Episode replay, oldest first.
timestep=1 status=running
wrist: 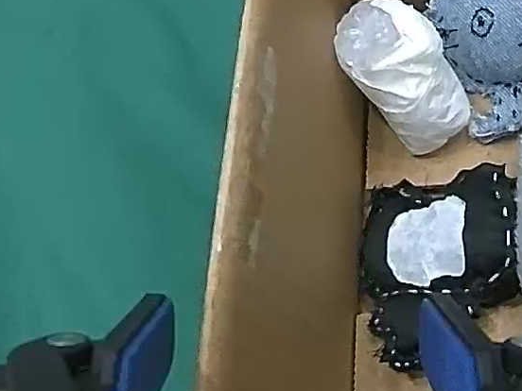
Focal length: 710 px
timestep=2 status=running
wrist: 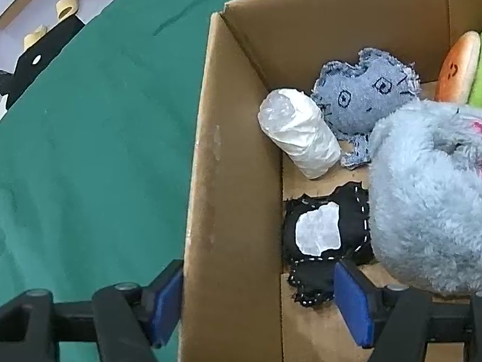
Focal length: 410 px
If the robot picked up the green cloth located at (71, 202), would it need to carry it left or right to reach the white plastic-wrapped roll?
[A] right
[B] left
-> A
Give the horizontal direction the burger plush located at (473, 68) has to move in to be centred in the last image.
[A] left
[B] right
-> A
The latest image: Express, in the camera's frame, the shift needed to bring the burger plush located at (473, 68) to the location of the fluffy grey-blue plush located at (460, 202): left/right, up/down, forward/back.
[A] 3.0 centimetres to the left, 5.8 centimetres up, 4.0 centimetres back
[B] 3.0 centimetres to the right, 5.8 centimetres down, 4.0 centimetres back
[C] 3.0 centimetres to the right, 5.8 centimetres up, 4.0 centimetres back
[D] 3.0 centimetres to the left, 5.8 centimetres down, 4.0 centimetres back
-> D
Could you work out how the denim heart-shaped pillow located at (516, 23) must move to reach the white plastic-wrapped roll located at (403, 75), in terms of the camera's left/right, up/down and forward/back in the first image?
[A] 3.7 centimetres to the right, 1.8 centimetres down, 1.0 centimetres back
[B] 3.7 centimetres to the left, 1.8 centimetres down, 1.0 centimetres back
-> B
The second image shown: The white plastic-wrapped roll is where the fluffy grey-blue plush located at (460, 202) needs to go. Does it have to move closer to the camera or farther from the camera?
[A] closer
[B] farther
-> B
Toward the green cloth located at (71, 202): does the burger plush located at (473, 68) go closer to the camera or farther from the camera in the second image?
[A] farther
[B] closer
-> A
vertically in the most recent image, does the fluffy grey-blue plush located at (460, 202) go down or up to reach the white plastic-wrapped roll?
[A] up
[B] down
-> A
